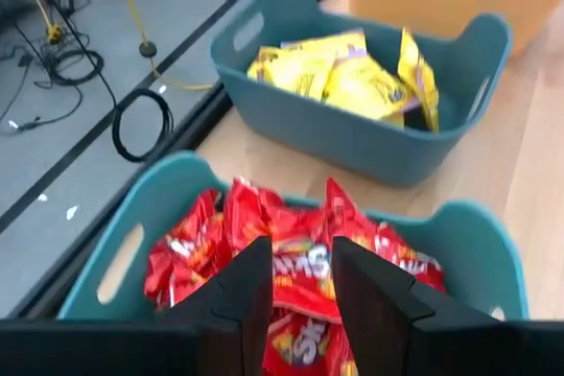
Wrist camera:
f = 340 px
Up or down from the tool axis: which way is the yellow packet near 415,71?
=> up
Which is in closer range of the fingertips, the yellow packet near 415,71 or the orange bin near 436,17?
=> yellow packet
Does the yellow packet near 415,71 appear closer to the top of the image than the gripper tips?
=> yes
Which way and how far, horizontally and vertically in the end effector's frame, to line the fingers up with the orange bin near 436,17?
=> 14.0 cm right, then 10.3 cm up
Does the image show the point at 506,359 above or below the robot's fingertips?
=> below
